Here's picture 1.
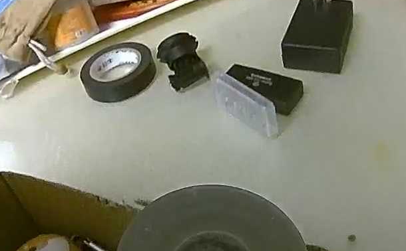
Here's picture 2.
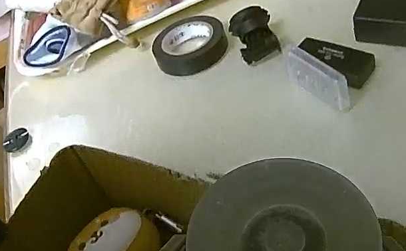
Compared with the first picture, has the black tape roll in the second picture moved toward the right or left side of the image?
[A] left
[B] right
B
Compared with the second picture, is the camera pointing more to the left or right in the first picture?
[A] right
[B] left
A
